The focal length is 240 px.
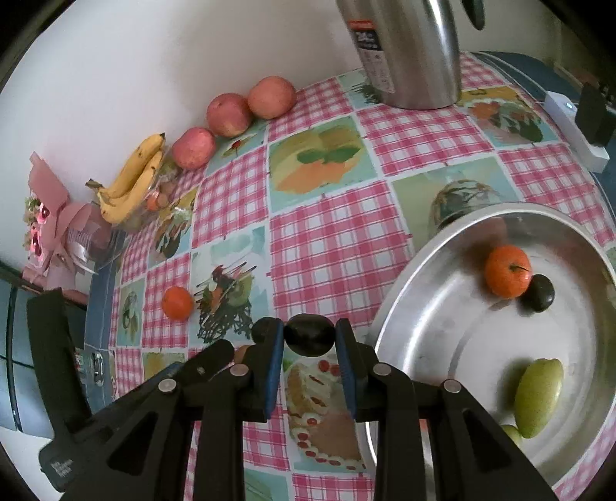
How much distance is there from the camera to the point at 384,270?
6.79 inches

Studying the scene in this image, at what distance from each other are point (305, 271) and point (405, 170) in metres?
0.129

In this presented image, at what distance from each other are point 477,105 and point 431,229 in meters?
0.188

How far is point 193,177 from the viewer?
35.1cm

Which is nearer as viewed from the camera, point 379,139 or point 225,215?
point 379,139

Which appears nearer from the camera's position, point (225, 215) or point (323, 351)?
point (323, 351)

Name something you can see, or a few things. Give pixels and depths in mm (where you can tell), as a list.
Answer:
- steel kettle [408, 50]
- mandarin [507, 271]: 108 mm
- lone orange [177, 303]: 226 mm
- green pear [538, 397]
- metal bowl [408, 272]: 133 mm
- checked tablecloth [327, 239]: 201 mm

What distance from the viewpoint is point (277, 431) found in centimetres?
16.3

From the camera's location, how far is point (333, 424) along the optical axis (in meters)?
0.149

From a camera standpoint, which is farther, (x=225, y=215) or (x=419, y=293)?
(x=225, y=215)

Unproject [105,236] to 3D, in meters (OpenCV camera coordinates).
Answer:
(-0.526, -0.074, 0.446)

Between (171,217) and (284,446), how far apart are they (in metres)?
0.354

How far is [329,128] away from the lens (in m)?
0.246

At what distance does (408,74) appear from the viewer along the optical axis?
169mm

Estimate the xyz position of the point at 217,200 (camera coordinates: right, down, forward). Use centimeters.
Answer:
(-11.7, -8.3, 28.5)

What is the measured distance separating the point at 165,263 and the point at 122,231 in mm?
314

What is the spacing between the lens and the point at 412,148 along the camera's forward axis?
0.630ft

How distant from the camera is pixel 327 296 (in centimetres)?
18.5
